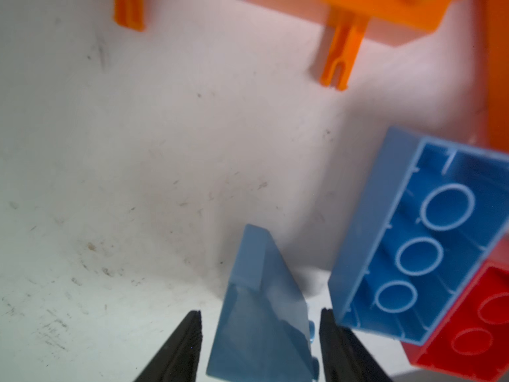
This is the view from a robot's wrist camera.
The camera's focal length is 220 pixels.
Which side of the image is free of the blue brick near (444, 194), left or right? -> Left.
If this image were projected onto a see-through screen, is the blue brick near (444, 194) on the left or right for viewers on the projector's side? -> Right.
